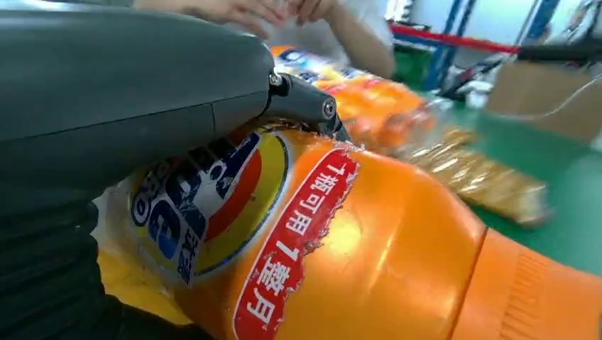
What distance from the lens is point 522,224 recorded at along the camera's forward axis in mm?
298

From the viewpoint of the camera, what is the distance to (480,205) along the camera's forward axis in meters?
0.320

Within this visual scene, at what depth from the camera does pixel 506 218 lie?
307mm

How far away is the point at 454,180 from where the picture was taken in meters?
0.353

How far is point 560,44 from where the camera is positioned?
608mm
